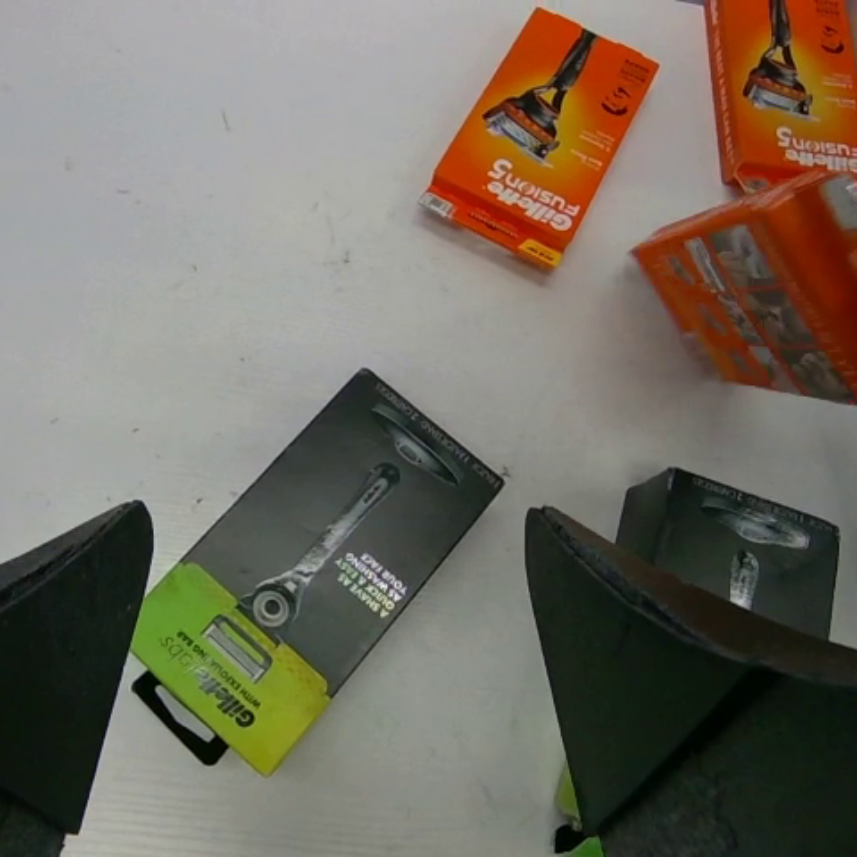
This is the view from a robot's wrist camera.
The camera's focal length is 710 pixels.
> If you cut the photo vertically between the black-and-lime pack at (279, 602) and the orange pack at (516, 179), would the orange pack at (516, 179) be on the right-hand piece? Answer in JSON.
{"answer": "yes"}
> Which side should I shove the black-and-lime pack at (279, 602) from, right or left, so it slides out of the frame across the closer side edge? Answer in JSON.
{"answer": "right"}
